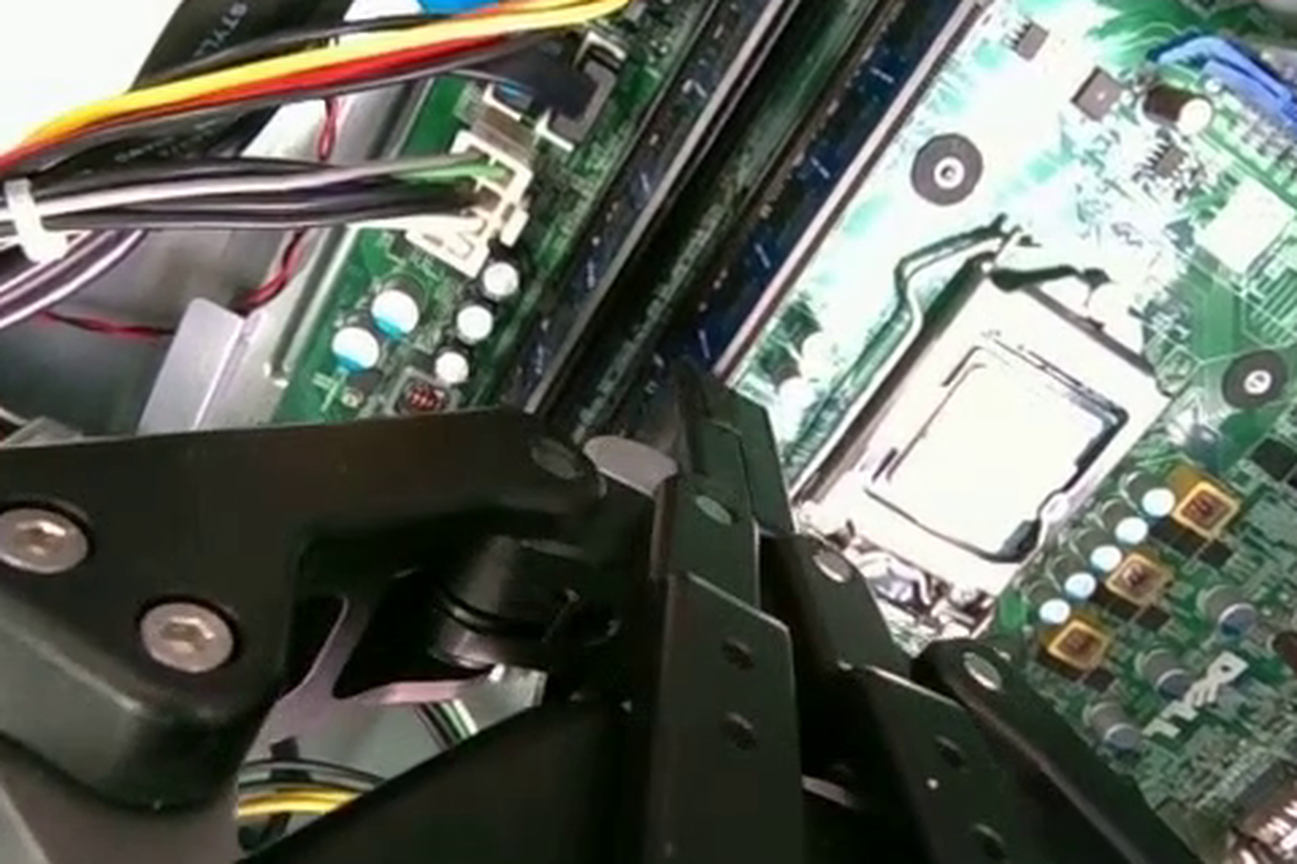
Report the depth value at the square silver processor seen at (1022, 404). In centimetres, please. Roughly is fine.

19 centimetres

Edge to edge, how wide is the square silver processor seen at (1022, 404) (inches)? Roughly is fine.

2 inches

